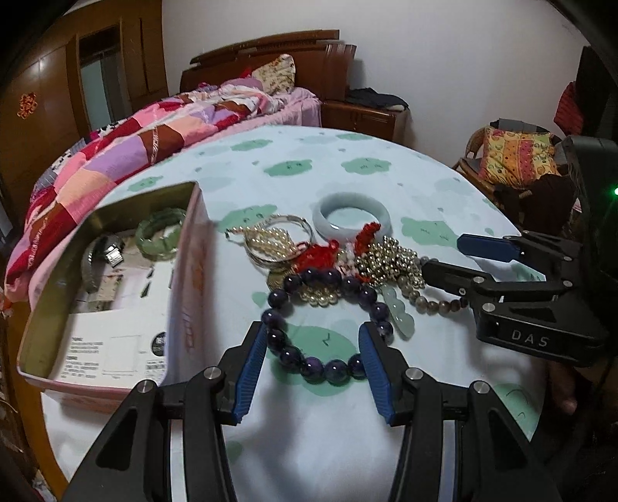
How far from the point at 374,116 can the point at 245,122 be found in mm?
809

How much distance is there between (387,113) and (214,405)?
5.348 ft

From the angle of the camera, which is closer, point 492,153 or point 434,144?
point 492,153

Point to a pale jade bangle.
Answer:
(353, 214)

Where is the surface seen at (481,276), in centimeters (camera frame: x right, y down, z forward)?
(10.2, 0.6, 11.6)

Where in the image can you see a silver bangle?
(282, 239)

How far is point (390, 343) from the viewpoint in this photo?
0.465 feet

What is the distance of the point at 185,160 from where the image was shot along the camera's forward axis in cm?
33.9

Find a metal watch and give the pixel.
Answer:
[104, 250]

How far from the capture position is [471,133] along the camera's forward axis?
1268 millimetres

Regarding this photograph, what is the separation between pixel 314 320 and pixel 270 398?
60 millimetres

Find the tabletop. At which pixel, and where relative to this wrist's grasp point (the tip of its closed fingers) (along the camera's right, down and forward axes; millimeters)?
[348, 169], offset (49, -164, 167)

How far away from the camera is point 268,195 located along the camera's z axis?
0.260m

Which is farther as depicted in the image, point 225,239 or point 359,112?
point 359,112

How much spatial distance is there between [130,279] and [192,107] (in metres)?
1.283

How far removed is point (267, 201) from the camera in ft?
0.829

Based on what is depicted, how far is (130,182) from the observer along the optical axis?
0.300 m

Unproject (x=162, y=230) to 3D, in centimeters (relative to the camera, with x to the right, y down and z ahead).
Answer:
(-16.3, -3.9, 22.0)

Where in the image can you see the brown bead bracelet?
[437, 305]

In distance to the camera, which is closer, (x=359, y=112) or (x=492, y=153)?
(x=492, y=153)

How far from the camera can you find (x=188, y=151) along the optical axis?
1.193 feet

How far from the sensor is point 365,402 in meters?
0.115

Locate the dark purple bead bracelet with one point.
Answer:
[321,328]
